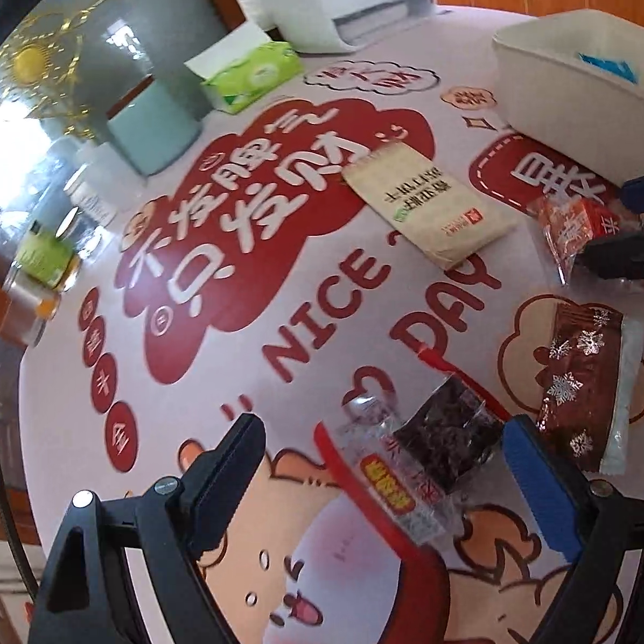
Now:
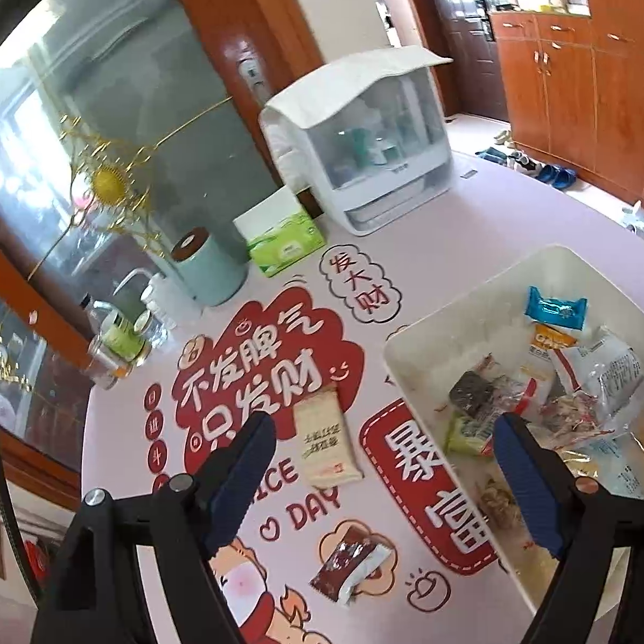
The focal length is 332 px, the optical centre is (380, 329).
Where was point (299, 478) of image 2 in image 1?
[396, 269]
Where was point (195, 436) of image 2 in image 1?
[159, 312]
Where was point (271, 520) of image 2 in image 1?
[363, 375]
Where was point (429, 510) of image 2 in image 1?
hidden
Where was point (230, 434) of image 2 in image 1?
[224, 272]
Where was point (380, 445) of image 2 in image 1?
[511, 184]
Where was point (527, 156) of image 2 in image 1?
hidden
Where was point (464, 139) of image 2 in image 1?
hidden
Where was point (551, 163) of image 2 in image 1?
hidden
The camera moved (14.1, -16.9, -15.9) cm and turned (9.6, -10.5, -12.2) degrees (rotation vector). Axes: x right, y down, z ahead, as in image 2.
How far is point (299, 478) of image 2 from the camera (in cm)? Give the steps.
Same point in image 1: (396, 269)
Lens distortion: too large to triangulate
Depth ≈ 35.0 cm
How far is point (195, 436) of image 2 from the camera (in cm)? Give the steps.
Same point in image 1: (159, 312)
Lens distortion: too large to triangulate
Depth ≈ 42.7 cm
